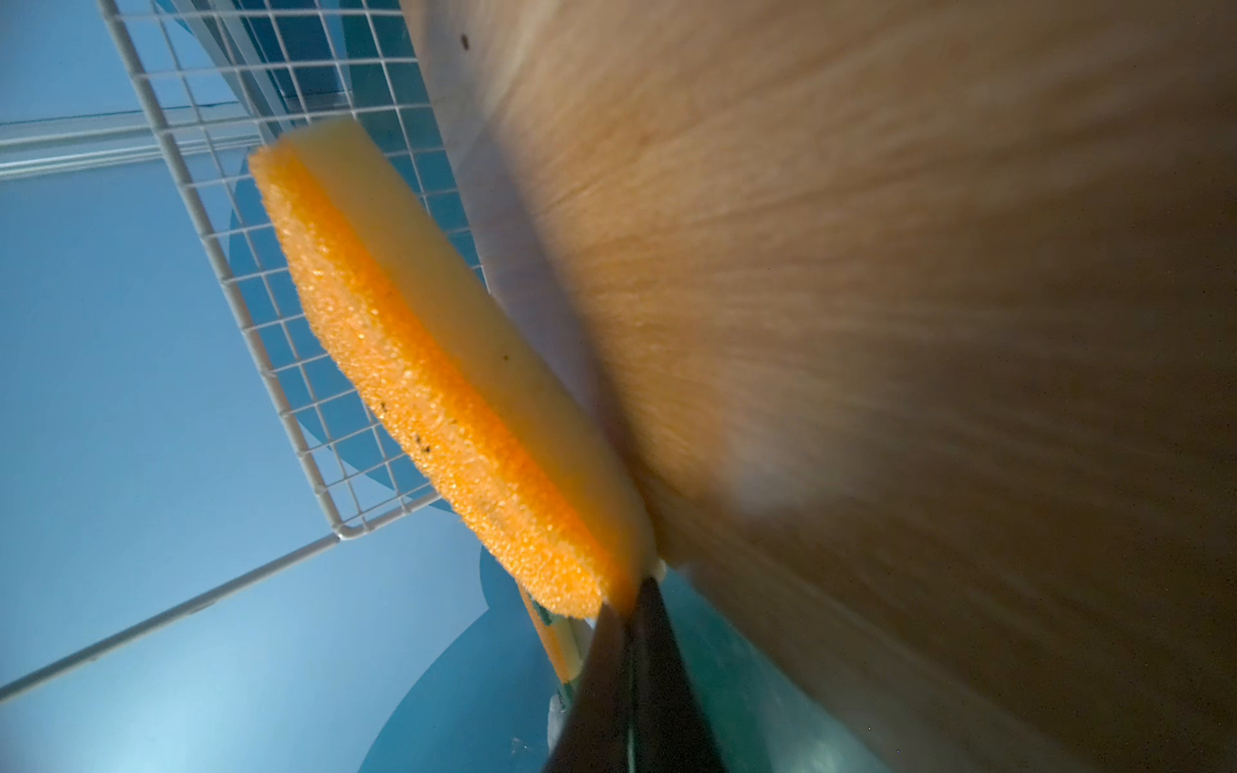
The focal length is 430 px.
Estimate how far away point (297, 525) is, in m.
0.557
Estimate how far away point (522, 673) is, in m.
0.722
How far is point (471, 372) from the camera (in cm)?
8.5
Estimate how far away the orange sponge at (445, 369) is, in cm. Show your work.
True size ≈ 10.8 cm
Opposite edges: (271, 146), (631, 607)
Size in pixels = √((631 − 271)² + (607 − 146)²) = 585 px
Depth = focal length × true size ÷ size in pixels = 430 × 10.8 ÷ 585 = 7.9 cm
